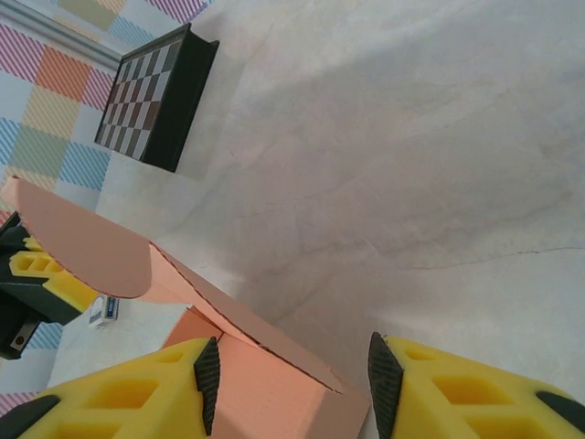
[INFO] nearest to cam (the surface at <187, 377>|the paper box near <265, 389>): The surface at <187, 377>
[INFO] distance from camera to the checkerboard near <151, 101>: 478 mm
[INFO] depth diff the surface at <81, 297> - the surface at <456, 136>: 55 mm
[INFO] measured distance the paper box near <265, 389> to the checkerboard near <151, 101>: 400 mm
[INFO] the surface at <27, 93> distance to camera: 713 mm
